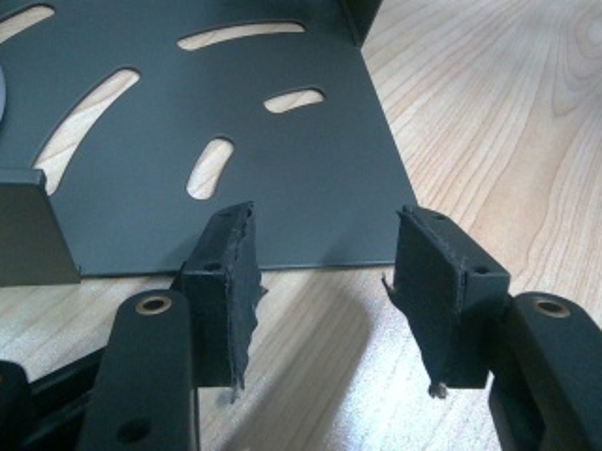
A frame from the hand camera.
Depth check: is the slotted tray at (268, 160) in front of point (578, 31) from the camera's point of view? yes
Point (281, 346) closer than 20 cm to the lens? yes
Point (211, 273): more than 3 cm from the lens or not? yes
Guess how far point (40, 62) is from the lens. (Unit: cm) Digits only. 12.5
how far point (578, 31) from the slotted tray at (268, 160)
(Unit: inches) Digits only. 9.6
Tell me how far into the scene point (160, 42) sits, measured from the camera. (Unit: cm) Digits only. 14.5
